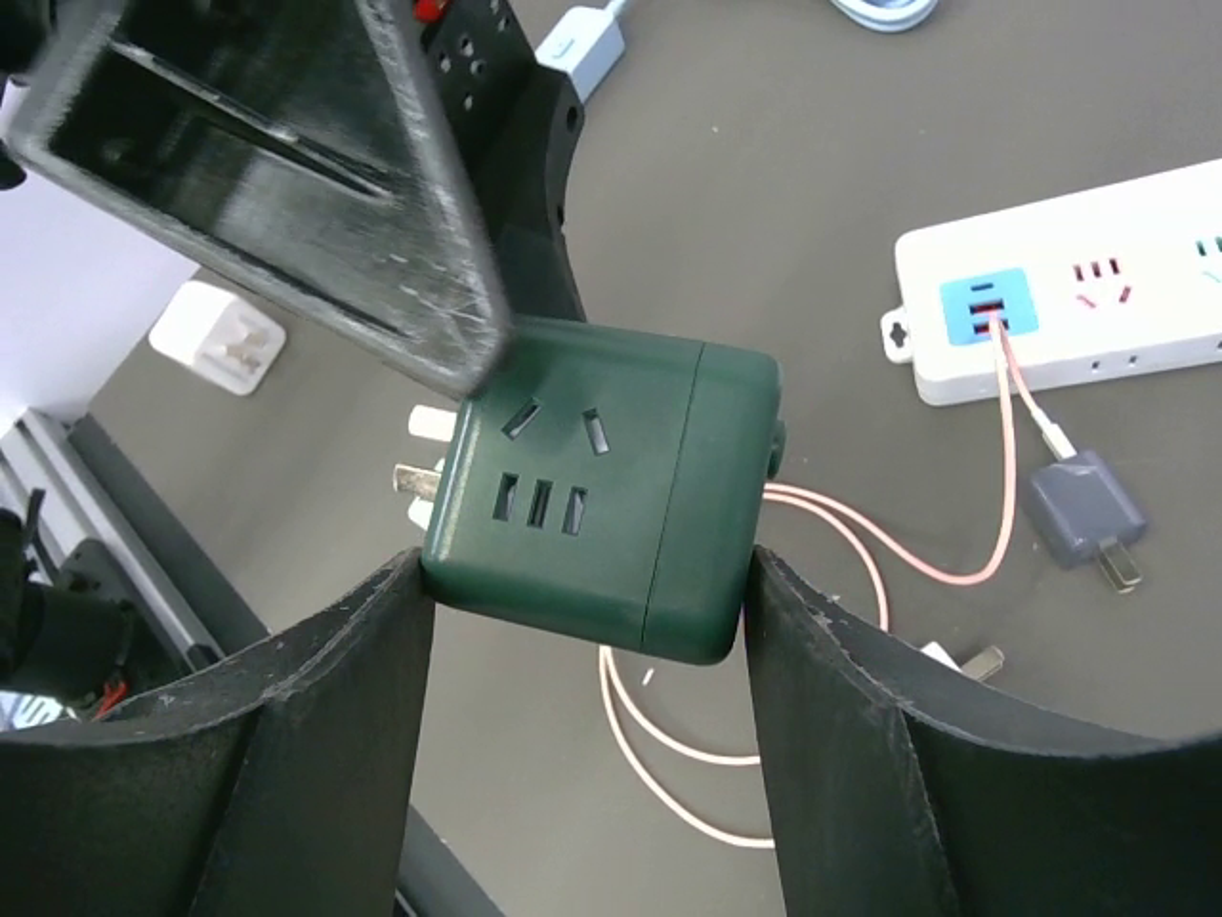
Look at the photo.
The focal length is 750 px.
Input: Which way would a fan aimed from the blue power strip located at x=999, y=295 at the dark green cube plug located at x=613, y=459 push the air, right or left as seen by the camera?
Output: left
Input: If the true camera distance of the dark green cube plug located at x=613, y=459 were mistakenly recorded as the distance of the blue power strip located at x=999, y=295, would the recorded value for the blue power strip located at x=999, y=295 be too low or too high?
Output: too low
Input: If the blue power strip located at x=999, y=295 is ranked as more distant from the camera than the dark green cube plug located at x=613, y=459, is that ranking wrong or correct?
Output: correct
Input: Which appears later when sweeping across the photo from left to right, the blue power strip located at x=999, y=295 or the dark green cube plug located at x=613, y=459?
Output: the blue power strip
